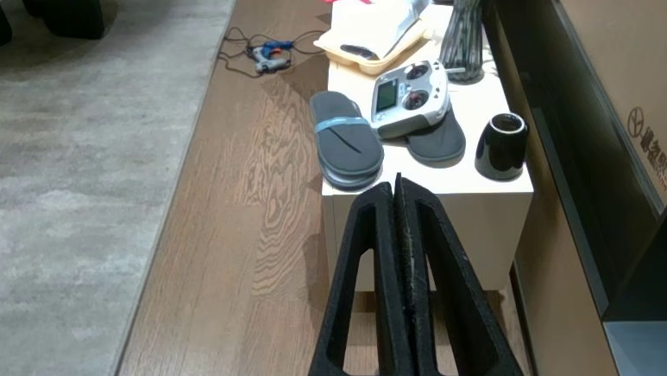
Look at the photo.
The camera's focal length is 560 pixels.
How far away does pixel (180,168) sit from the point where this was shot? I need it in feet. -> 5.4 ft.
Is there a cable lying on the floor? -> Yes, a dark one.
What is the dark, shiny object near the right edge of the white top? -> A black cup or small vase.
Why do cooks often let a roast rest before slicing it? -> Resting helps the meat hold on to its juices when it is cut.
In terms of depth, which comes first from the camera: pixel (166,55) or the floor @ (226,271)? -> The floor @ (226,271).
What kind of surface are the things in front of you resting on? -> Most of them are on top of a white, box-like stand or cabinet.
